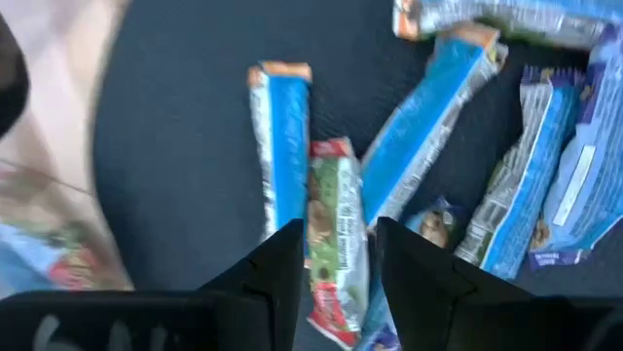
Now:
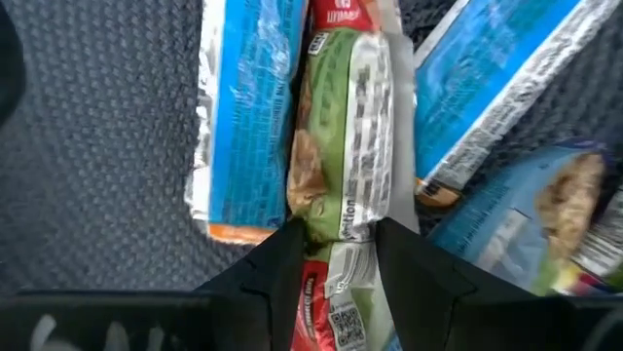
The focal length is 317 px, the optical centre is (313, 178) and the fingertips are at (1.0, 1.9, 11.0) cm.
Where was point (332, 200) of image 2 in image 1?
[332, 237]
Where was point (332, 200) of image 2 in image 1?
[332, 237]
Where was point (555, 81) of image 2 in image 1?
[423, 177]
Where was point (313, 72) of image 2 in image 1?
[317, 173]
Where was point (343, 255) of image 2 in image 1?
[342, 277]
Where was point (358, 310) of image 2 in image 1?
[353, 299]
